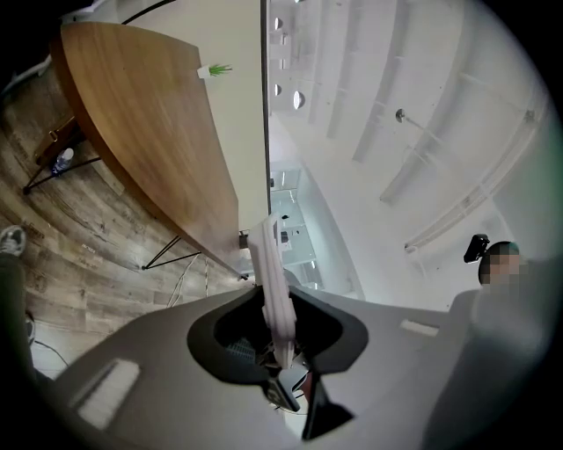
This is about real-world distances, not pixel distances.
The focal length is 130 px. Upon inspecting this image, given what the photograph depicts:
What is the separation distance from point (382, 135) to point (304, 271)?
4.217m

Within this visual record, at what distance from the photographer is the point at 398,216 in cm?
226.7

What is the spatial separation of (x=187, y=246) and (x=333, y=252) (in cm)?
346.7

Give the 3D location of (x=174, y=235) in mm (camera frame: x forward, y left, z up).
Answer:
(1105, 1041, -125)

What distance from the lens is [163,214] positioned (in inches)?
8.43

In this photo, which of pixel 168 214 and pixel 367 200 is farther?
pixel 367 200

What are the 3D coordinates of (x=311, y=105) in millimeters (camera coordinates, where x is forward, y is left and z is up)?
(3434, -1020, 3834)

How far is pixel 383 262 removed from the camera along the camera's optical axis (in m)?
2.026

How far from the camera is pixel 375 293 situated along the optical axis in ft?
5.932

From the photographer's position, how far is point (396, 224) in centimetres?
232.7

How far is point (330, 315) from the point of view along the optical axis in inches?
2.41

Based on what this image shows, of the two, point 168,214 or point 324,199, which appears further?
point 324,199

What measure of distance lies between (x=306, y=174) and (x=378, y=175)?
177.5cm

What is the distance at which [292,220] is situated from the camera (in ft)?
14.581

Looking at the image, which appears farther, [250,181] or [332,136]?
[332,136]

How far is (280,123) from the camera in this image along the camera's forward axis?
4.176 metres

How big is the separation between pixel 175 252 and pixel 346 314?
4.931ft

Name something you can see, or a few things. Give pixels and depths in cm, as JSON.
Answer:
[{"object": "calculator", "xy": [274, 290], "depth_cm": 8.6}]
